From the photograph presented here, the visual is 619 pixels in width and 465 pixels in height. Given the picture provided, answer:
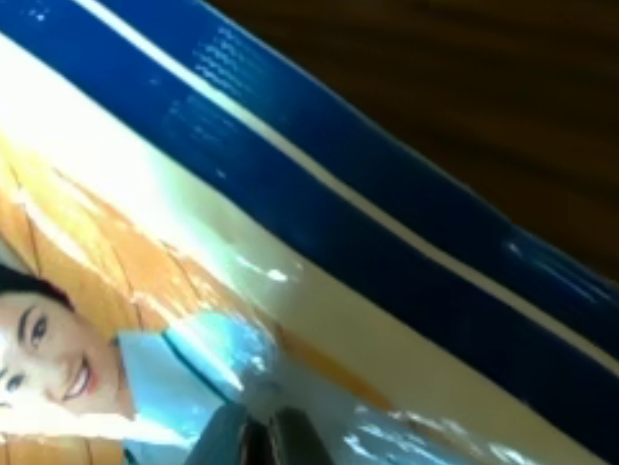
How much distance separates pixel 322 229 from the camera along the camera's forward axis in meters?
0.10

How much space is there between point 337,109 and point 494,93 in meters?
0.02

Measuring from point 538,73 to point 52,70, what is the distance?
0.06 m

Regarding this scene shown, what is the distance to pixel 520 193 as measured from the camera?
0.337ft

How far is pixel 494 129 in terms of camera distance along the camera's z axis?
0.10 m

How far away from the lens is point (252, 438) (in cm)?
8.8

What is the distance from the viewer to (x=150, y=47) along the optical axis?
0.10 m

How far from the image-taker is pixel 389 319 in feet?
0.33

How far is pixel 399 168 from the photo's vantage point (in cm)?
9.9

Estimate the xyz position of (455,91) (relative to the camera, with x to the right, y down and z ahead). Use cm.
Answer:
(1.7, -1.6, 9.7)

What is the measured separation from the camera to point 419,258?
10.0cm

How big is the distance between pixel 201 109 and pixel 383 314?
1.29 inches

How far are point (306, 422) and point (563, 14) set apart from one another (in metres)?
0.05

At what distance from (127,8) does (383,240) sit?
41 mm

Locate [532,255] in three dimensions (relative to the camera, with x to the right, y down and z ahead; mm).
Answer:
(26, 3, 101)

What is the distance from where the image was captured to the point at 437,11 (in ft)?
0.30

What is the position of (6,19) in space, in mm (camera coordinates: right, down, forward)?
(-37, -26, 97)
